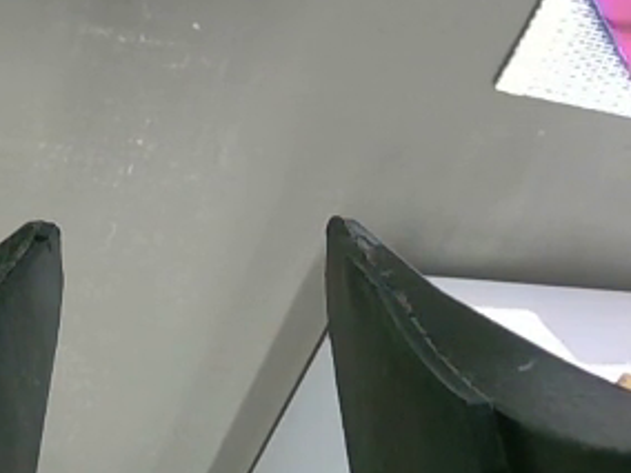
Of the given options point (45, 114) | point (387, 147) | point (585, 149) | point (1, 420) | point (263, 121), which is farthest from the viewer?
point (585, 149)

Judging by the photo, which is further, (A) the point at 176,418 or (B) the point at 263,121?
(A) the point at 176,418

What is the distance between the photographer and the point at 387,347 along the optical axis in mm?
106

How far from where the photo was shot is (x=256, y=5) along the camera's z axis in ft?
0.617

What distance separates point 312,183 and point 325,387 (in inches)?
2.71

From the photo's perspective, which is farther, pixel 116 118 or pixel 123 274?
pixel 123 274

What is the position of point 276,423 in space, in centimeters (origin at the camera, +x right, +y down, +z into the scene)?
(-1.3, 5.9, 28.6)

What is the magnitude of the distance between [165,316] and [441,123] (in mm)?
90

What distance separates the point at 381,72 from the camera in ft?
0.702

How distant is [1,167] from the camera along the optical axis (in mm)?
187

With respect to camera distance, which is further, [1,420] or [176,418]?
[176,418]

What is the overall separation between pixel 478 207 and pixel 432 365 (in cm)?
17.4

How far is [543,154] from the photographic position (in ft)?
0.840

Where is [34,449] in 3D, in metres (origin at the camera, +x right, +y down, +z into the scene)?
(-0.041, 0.031, 0.127)

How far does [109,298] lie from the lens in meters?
0.224

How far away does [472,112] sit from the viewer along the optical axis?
0.769 ft

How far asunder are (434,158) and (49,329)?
5.17 inches

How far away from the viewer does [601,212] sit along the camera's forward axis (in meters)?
0.283

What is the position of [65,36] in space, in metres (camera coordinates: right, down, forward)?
(-0.052, -0.042, 0.173)

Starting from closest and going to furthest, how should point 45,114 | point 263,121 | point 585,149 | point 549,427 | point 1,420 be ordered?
1. point 549,427
2. point 1,420
3. point 45,114
4. point 263,121
5. point 585,149

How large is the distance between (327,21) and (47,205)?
7.8cm

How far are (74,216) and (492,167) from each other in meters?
0.117

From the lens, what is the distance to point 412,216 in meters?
0.250
